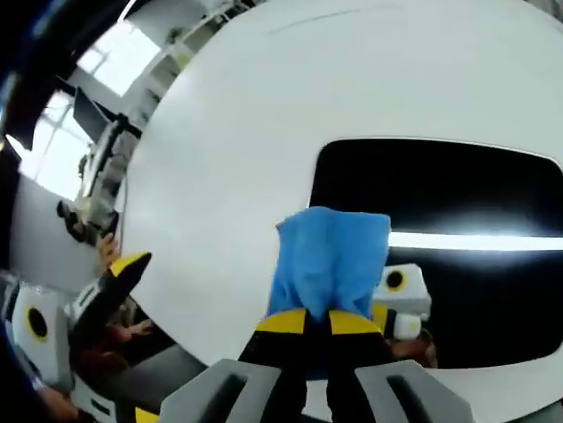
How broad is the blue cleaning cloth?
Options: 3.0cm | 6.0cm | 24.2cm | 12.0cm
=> 6.0cm
